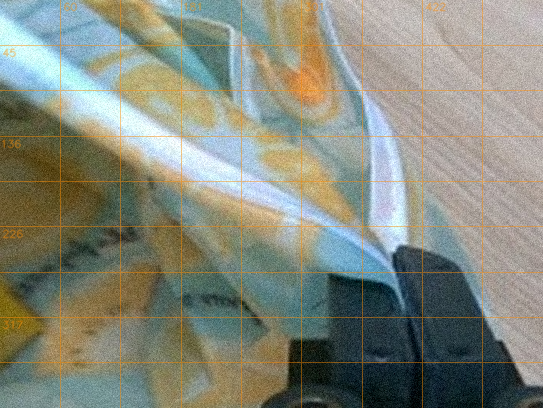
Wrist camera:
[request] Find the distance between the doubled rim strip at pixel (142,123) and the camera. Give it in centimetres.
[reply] 11.9
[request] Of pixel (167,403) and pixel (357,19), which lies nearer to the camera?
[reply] pixel (167,403)
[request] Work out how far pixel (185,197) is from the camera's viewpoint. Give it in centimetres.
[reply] 11.1
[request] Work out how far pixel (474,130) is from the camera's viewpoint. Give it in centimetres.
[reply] 19.5
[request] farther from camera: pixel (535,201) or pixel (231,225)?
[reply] pixel (535,201)
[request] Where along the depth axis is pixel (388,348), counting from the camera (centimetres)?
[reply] 8.0
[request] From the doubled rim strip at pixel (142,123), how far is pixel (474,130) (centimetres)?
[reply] 11.2
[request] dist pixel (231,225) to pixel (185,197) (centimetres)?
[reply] 1.0
